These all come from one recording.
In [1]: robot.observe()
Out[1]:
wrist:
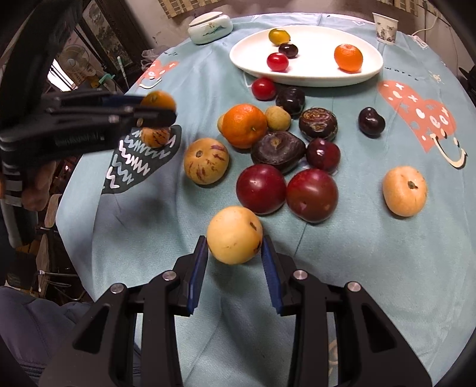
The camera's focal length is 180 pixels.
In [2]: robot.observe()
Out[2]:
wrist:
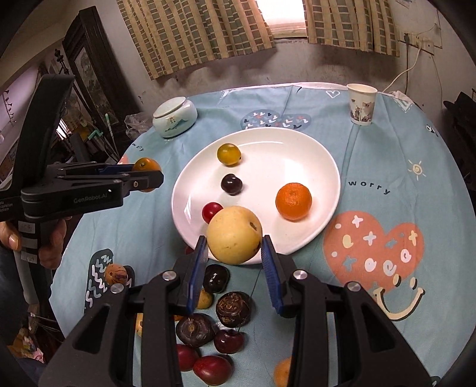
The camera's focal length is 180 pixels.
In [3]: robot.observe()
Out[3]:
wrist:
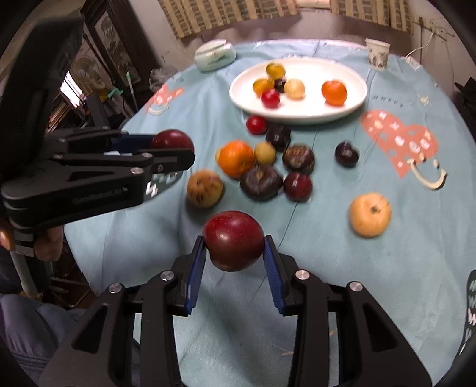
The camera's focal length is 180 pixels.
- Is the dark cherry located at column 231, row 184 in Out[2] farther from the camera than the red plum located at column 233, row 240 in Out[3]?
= yes
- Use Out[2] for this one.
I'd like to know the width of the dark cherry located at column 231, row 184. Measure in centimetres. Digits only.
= 3.5
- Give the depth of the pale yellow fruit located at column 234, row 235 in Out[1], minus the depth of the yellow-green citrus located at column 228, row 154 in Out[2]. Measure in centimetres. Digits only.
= -19.9
